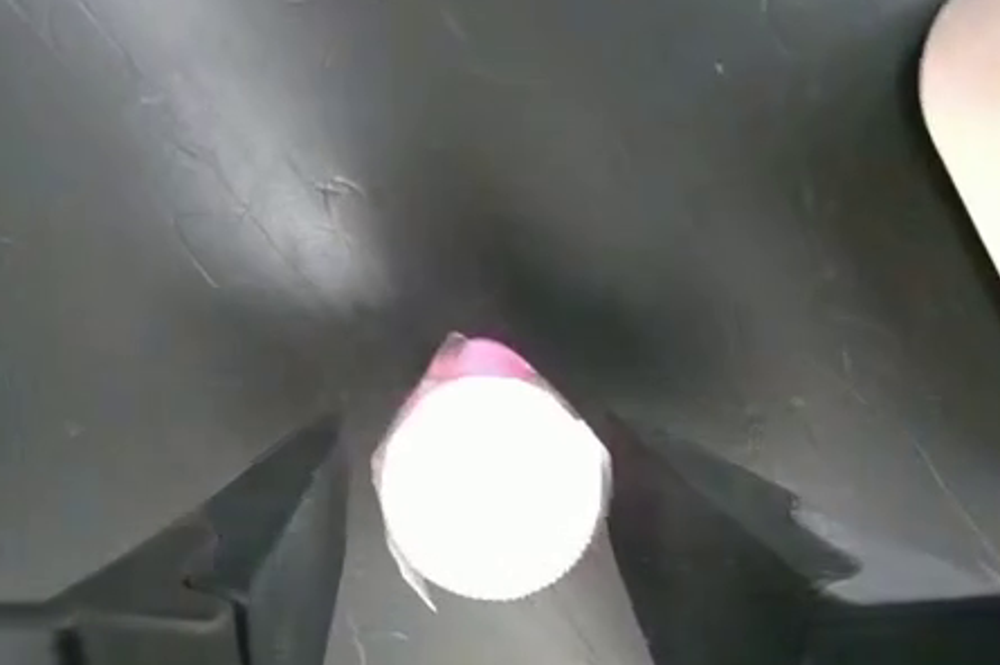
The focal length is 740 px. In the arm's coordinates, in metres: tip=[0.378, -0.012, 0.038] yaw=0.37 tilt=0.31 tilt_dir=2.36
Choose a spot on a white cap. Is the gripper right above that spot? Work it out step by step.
White cap: pixel (491, 493)
Going straight down, the gripper lands at: (489, 449)
Error right in the picture ≈ 0.001 m
Error up in the picture ≈ 0.000 m
Picture right, in the arm's axes = (cos(yaw), sin(yaw)) = (cos(0.37), sin(0.37)) = (0.932, 0.362)
Picture up, in the arm's axes = (-sin(yaw), cos(yaw)) = (-0.362, 0.932)
Move = error right × picture right + error up × picture up = 0.001 × (0.932, 0.362) + 0.000 × (-0.362, 0.932) = (0.001, 0.000) m
Target = tip + move = (0.378, -0.012) + (0.001, 0.000) = (0.379, -0.012) m
Distance to move = √(0.001² + 0.000²) = 0.001 m
Lined up (within 0.02 m)? 0.001 < 0.02, so yes
